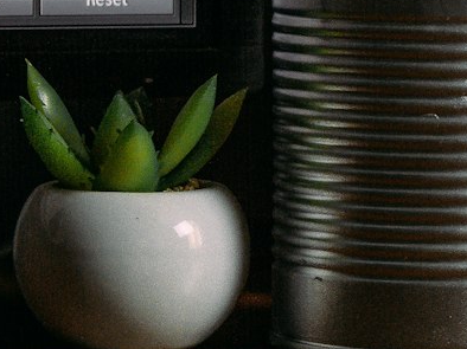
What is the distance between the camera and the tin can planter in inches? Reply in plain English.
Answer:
The z-distance from the camera to the tin can planter is 35.3 in.
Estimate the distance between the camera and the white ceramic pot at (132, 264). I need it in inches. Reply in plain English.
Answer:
Along the camera's viewing axis, the white ceramic pot at (132, 264) is 35.7 in out.
